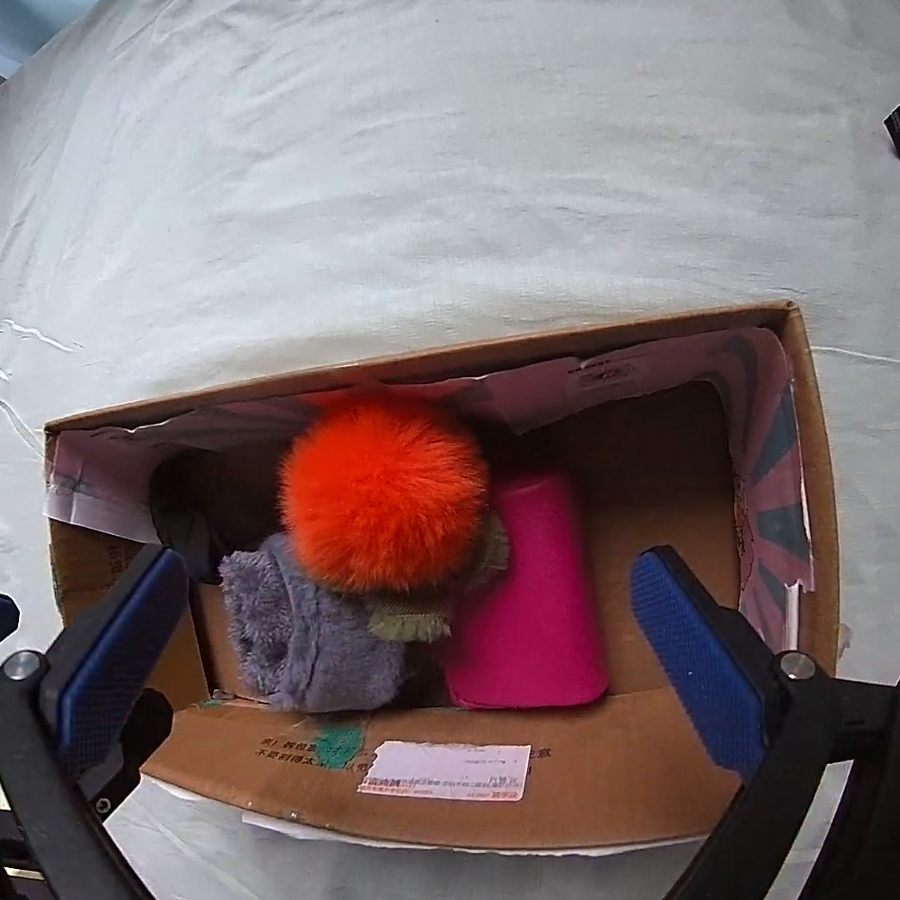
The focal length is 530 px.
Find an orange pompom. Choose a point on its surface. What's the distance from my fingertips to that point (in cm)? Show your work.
Where the fingertips would meet: at (406, 546), depth ≈ 12.9 cm
Orange pompom: at (386, 487), depth ≈ 16.4 cm
Ahead = object depth − fingertip depth = 16.4 − 12.9 = 3.5 cm
Right of the fingertips ≈ -0.6 cm
Down from the fingertips ≈ -0.9 cm
Total distance = √(ahead² + right² + down²) = √(3.5² + (-0.6)² + (-0.9)²) = 3.7 cm
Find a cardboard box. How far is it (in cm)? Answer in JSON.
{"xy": [620, 767], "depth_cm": 14.6}
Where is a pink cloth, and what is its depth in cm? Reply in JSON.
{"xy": [524, 642], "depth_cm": 18.4}
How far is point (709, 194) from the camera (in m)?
0.206
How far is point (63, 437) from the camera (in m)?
0.221
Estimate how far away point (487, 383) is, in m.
0.161
